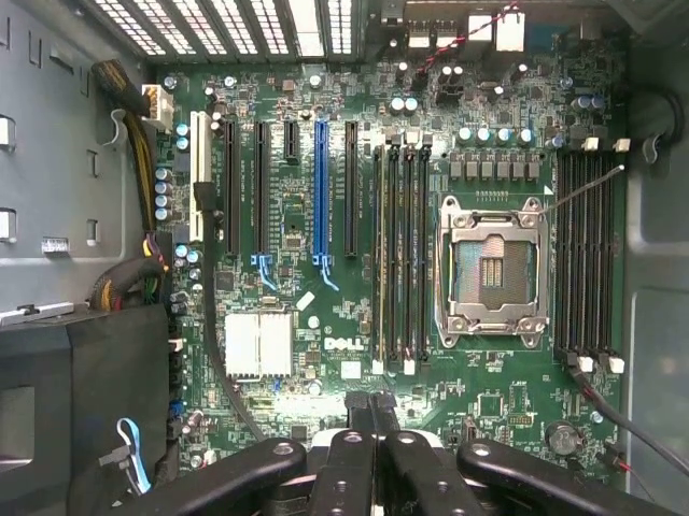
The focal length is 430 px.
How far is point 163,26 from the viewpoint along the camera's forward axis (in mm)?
244

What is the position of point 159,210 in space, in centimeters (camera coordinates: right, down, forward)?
(-12.4, -3.6, 28.5)

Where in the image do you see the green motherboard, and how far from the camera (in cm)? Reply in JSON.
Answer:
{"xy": [322, 323], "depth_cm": 29.2}

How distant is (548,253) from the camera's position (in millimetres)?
288

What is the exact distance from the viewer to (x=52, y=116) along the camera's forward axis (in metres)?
0.202

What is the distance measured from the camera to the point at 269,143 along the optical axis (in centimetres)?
29.0

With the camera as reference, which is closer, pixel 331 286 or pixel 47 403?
pixel 47 403

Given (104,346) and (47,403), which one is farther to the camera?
(104,346)

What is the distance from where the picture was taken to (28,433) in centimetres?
16.7

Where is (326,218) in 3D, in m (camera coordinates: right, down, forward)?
(-0.011, -0.030, 0.285)

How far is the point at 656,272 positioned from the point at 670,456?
108 millimetres

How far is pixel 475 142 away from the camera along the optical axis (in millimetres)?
288

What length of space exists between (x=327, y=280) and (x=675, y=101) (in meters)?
0.232

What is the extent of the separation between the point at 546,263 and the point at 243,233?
20.8 cm

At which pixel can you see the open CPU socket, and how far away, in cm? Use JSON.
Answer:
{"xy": [490, 263], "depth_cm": 28.7}

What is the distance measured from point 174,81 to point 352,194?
0.146 m

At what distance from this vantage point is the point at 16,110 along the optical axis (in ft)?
0.595

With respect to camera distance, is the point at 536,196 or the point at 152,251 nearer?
the point at 152,251

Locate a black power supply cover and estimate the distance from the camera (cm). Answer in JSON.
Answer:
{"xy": [86, 398], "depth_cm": 18.9}

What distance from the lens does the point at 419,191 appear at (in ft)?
0.943
